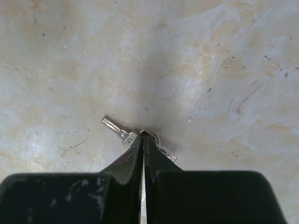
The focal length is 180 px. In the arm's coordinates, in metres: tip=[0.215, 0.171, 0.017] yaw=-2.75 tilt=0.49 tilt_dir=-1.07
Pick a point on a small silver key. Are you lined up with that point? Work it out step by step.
Small silver key: pixel (113, 124)
Going straight down, the gripper lands at: (145, 133)
Gap right in the image ≈ -0.027 m
Gap up in the image ≈ 0.008 m
Image right, in the arm's axes = (cos(yaw), sin(yaw)) = (cos(-2.75), sin(-2.75)) = (-0.924, -0.382)
Image up, in the arm's axes = (-sin(yaw), cos(yaw)) = (0.382, -0.924)
Move = gap right × image right + gap up × image up = -0.027 × (-0.924, -0.382) + 0.008 × (0.382, -0.924) = (0.028, 0.003) m
Target = tip + move = (0.215, 0.171) + (0.028, 0.003) = (0.243, 0.174) m
Distance to move = √(0.028² + 0.003²) = 0.028 m
Lined up (within 0.02 m)? 0.028 ≥ 0.02, so no
